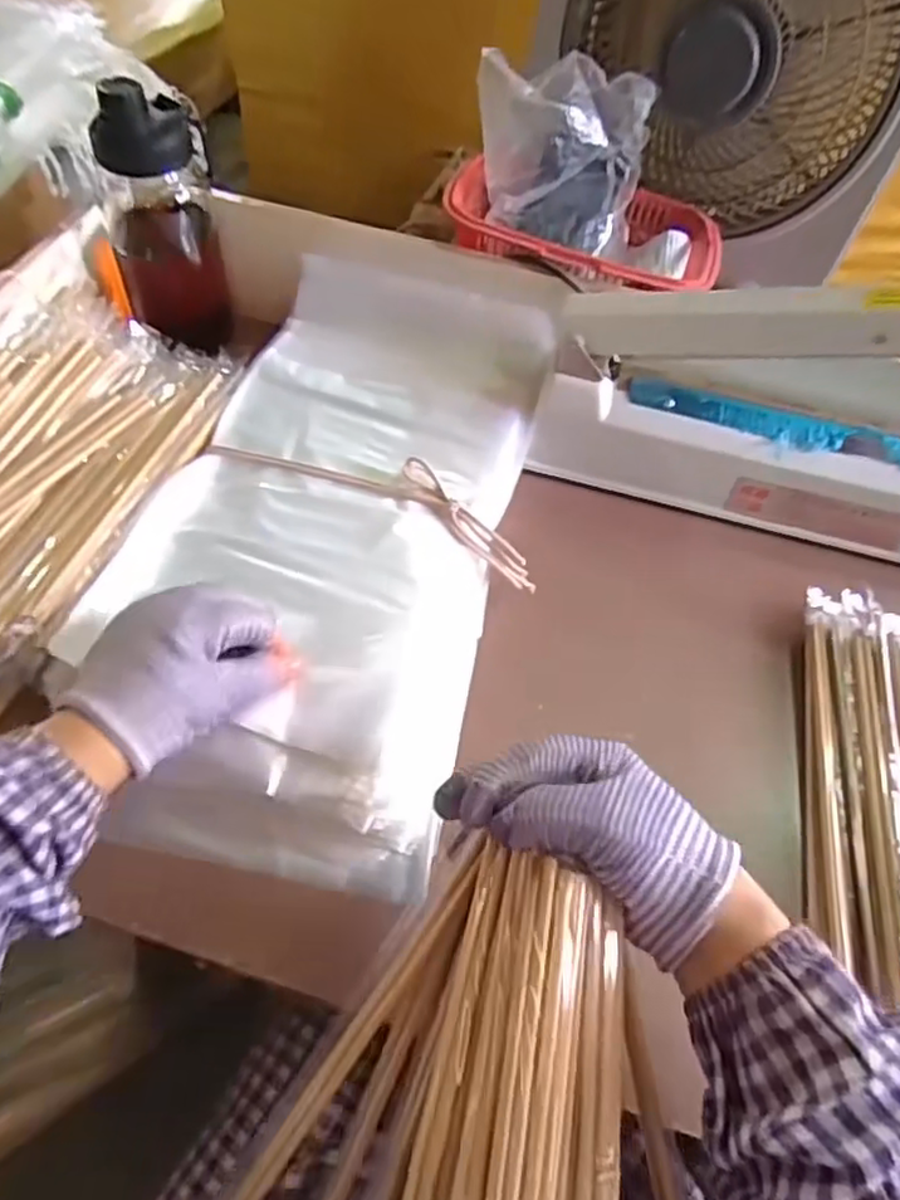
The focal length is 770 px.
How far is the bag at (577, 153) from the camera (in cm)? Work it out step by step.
Edges: (574, 50), (574, 249)
Physical span ≈ 16.0 cm
Span in the image = 249 - 50 = 199 px
Distance = focal length · physical span / span in the image = 770 · 16.0 / 199 = 61.9 cm
